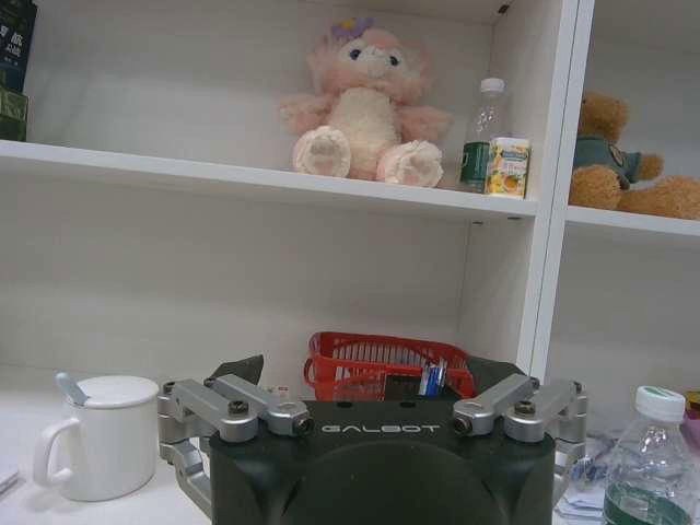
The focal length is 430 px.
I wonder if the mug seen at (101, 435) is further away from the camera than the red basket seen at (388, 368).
No
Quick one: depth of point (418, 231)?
Its depth is about 74.6 cm.
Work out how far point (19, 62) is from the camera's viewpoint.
Approximately 69.1 cm.
